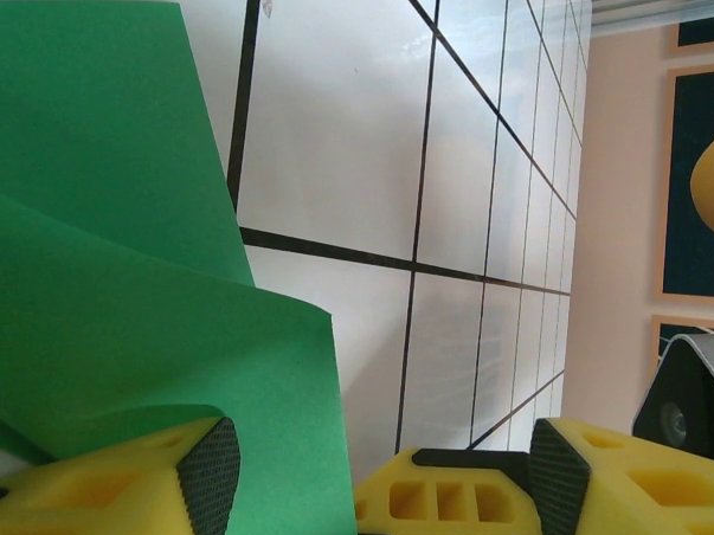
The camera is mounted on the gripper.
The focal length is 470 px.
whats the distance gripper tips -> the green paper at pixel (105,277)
5.9 cm
